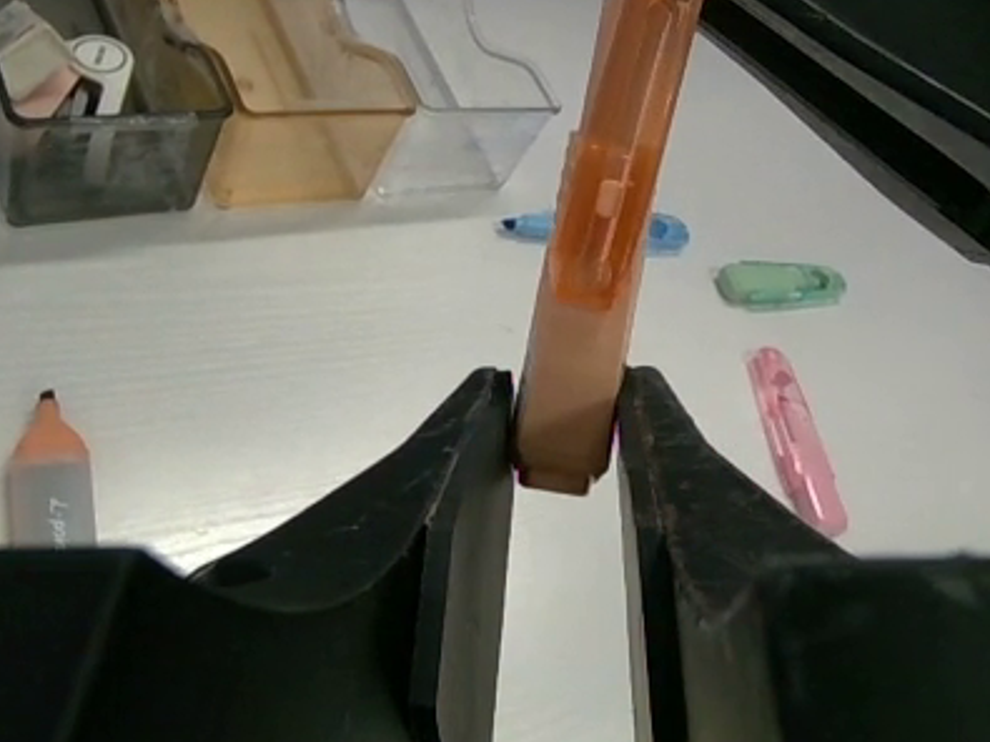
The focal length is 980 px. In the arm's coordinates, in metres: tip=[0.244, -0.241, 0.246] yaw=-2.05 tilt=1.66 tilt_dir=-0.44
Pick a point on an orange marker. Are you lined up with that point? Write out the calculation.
Orange marker: at (48, 495)
Spot straight below the gripper: (564, 383)
Gap right in the picture ≈ -0.080 m
Gap up in the picture ≈ 0.078 m (as if seen from straight overhead; perspective puts the point's pixel below the landing spot)
Picture right, in the arm's axes = (cos(yaw), sin(yaw)) = (cos(-2.05), sin(-2.05)) = (-0.461, -0.887)
Picture up, in the arm's axes = (-sin(yaw), cos(yaw)) = (0.887, -0.461)
Move = gap right × picture right + gap up × picture up = -0.080 × (-0.461, -0.887) + 0.078 × (0.887, -0.461) = (0.106, 0.035) m
New position = tip + move = (0.244, -0.241) + (0.106, 0.035) = (0.350, -0.206) m
Distance to move = √(0.106² + 0.035²) = 0.112 m
Lined up (within 0.02 m)? 0.112 ≥ 0.02, so no
